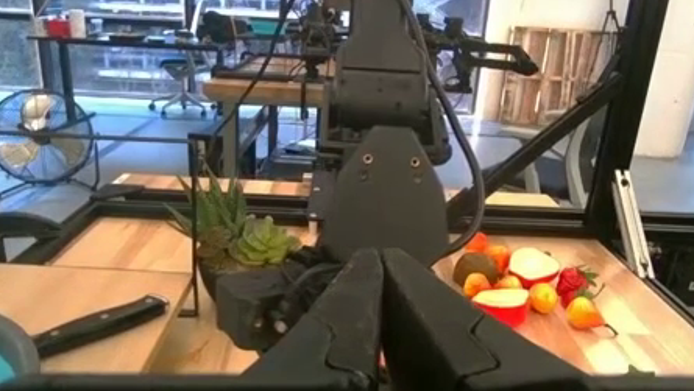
**Depth of the point at (605, 7) from the viewer in cm? No need to be exact. Say it as you would aloud.**
Four hundred eighteen centimetres

**Depth of the point at (158, 80) from the viewer in cm? No need to be exact. Say it as you would aloud.**
Three hundred eighty-nine centimetres

**Depth of the point at (295, 140) from the viewer in cm? No need to be exact. Say it as you would aloud.**
Three hundred twenty-one centimetres

**Depth of the point at (403, 72) from the viewer in cm? No need to be exact. Say it as you would aloud.**
Thirty-four centimetres

**Depth of the point at (60, 140) from the viewer in cm? No need to be exact. Say it as you would aloud.**
Two hundred ninety-four centimetres

**Depth of the point at (25, 167) from the viewer in cm? No need to be exact. Say it as you would aloud.**
Two hundred eighty-three centimetres

**The point at (295, 140) and the point at (460, 66): distance in cm? No need to be exact. Say it as you would aloud.**
One hundred forty-seven centimetres

**Depth estimate for the point at (460, 66), please. (Unit: cm) No need to be exact. Say it as you would aloud.**
One hundred ninety-seven centimetres

